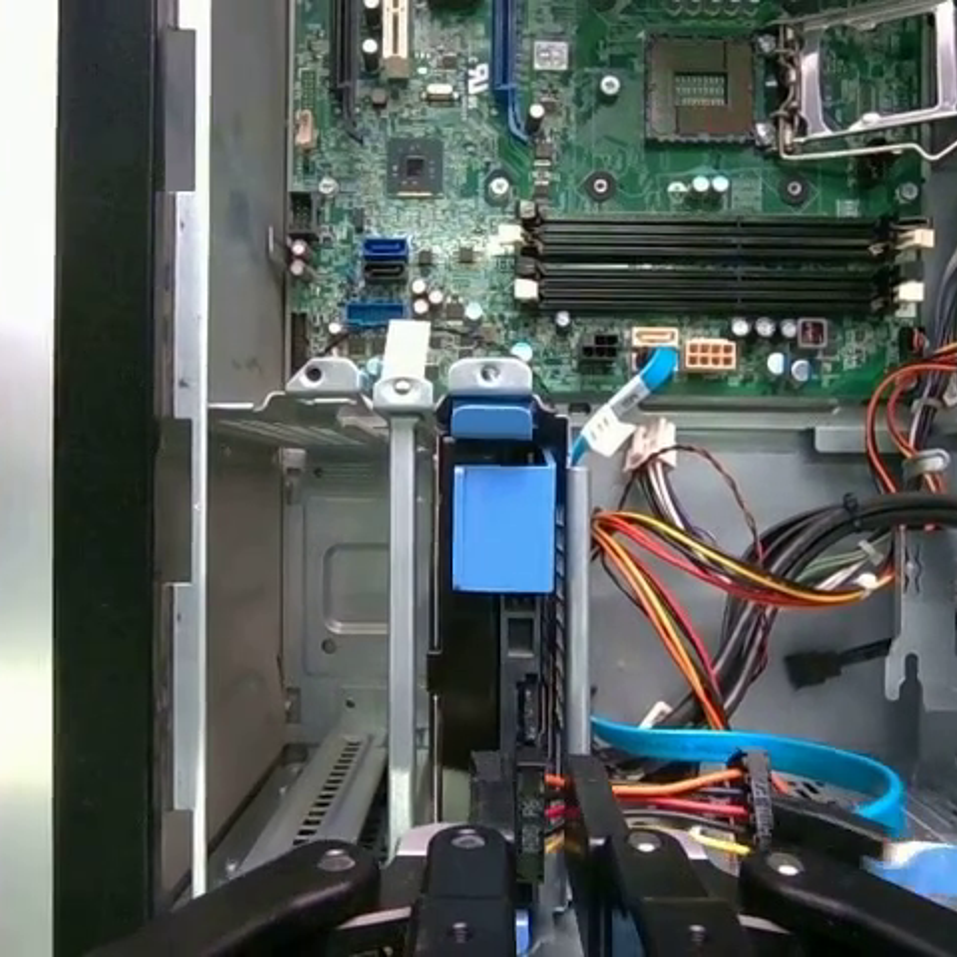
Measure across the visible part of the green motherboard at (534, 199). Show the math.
Real span ≈ 24.0 cm
Edge pixels: (292, 199), (918, 199)
Span in pixels = 918 - 292 = 626 px
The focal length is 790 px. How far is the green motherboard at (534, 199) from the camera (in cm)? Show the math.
Depth = focal length × real span / span in pixels = 790 × 24.0 / 626 = 30.3 cm
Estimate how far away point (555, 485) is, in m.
0.166
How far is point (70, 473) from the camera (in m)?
0.147
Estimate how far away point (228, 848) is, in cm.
21.2
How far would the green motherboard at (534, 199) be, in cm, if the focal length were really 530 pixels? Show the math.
Depth = focal length × real span / span in pixels = 530 × 24.0 / 626 = 20.3 cm
